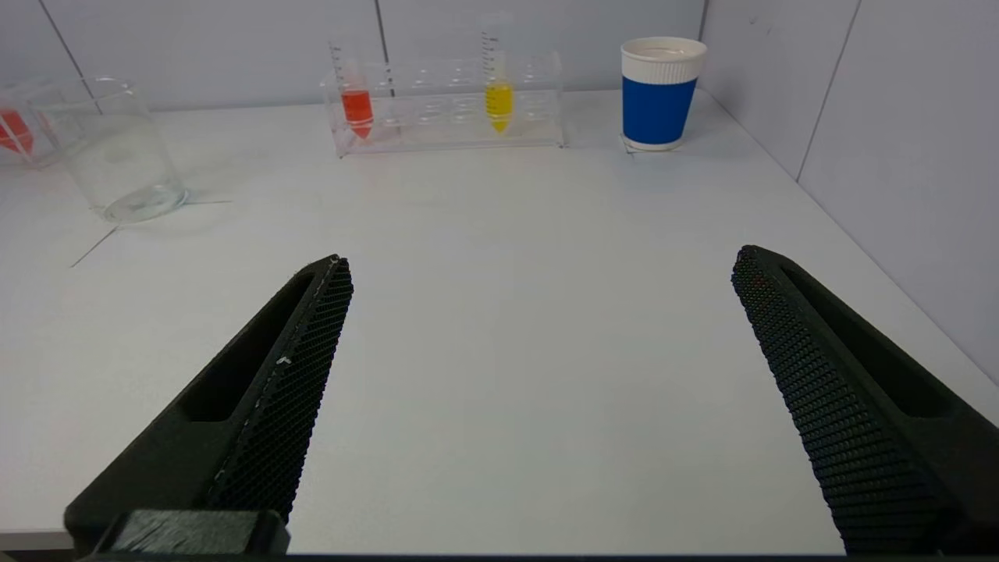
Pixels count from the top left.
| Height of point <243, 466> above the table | 0.15 metres |
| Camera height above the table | 0.21 metres |
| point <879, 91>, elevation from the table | 0.10 metres |
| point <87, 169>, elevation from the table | 0.05 metres |
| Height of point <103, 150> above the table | 0.06 metres |
